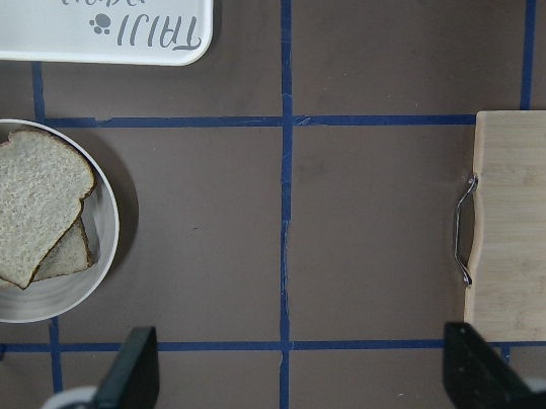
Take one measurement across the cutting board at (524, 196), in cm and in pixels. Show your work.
Actual size ≈ 23.5 cm
Opposite edges: (524, 111), (524, 339)
Size in pixels = 339 - 111 = 228 px
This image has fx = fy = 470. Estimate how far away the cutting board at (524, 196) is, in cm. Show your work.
Depth = focal length · actual size / size in pixels = 470 · 23.5 / 228 = 48.4 cm
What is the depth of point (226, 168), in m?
0.47
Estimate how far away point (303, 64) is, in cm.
46.1
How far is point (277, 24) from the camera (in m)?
0.46
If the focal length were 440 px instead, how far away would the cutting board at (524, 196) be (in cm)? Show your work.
Depth = focal length · actual size / size in pixels = 440 · 23.5 / 228 = 45.4 cm
